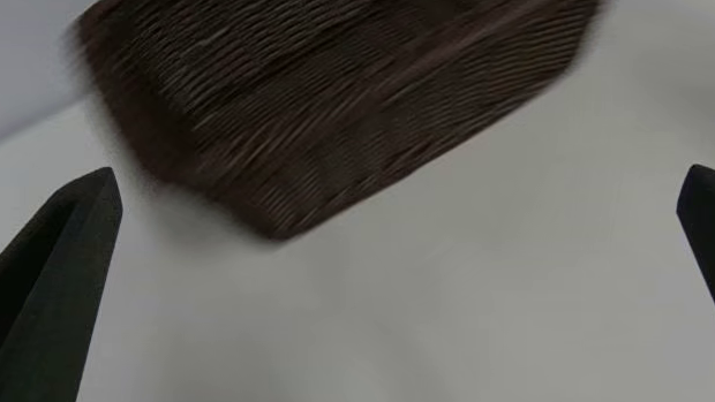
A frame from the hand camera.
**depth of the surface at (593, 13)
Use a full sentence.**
The depth of the surface at (593, 13) is 0.419 meters.

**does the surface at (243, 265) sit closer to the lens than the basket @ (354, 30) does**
Yep.

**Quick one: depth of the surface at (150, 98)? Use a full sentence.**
The distance from the camera to the surface at (150, 98) is 0.460 meters.

